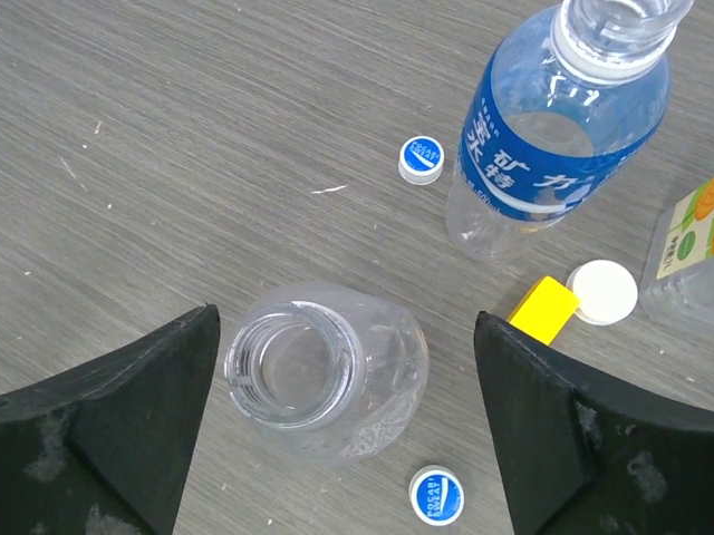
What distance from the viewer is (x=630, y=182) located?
0.326 m

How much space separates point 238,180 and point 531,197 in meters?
0.218

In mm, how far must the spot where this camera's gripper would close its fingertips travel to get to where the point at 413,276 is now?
173

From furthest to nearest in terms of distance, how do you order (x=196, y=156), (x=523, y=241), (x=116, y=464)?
1. (x=196, y=156)
2. (x=523, y=241)
3. (x=116, y=464)

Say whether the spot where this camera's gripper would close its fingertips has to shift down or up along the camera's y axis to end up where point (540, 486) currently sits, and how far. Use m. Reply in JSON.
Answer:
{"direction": "down", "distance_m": 0.027}

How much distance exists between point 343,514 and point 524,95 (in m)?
0.246

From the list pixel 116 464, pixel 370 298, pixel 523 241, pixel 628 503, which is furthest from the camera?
pixel 370 298

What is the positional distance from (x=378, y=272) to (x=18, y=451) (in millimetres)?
264

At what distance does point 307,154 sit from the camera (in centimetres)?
34.5

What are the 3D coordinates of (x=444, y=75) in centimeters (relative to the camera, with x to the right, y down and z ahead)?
(6.5, -14.2, 35.5)

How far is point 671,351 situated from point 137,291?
34.5cm

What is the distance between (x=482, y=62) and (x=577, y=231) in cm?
14.3

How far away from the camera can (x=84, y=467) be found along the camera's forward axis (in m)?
0.078

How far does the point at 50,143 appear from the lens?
1.183 ft

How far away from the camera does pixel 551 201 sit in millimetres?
194

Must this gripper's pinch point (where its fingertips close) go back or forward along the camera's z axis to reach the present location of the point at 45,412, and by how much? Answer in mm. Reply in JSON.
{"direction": "back", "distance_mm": 78}

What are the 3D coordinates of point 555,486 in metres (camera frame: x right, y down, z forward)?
(0.037, 0.041, 0.090)

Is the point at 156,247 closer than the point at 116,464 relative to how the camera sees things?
No

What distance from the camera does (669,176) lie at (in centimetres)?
32.5

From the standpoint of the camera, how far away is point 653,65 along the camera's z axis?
0.139m

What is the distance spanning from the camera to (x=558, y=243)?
0.317 meters

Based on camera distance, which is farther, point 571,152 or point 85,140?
point 85,140

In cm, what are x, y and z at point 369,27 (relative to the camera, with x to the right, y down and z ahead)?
(1.0, -18.5, 37.1)

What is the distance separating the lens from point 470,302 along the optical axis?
311 millimetres

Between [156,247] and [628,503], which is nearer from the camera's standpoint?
[628,503]

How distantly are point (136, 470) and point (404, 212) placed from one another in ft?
0.846

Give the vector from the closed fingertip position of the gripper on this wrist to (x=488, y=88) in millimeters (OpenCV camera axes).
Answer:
(50, -80, 19)
